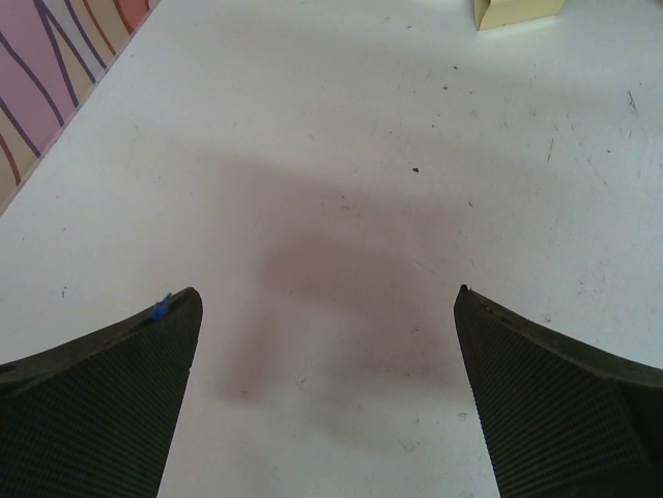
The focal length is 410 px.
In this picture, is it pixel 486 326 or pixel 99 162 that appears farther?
pixel 99 162

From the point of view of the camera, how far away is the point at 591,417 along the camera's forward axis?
2.86 inches

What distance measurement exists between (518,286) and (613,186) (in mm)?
76

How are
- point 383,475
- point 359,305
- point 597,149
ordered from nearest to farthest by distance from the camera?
point 383,475
point 359,305
point 597,149

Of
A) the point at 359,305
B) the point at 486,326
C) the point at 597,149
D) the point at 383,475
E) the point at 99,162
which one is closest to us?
the point at 486,326

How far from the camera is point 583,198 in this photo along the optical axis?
8.02 inches

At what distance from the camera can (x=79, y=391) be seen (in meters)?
0.080

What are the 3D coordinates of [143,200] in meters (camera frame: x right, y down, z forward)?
(-0.104, -0.026, 0.223)

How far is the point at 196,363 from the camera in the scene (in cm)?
18.9

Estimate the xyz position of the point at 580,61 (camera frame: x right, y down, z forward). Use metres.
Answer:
(0.145, -0.109, 0.235)

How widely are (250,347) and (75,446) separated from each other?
0.112 m

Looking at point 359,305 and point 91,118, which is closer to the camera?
point 359,305

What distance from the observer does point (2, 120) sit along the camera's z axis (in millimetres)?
269

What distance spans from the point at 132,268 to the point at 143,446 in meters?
0.125

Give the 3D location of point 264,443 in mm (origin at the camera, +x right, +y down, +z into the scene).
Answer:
(-29, 84, 174)

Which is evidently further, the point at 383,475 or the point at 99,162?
the point at 99,162

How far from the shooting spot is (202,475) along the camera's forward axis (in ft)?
0.561

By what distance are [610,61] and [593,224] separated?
0.353 feet

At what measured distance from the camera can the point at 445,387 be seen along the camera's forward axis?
17.7 centimetres

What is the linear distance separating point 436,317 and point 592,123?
5.52 inches

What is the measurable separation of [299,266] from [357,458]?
9.0 cm

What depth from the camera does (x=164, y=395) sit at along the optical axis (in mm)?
114

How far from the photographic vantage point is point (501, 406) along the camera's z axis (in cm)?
10.7
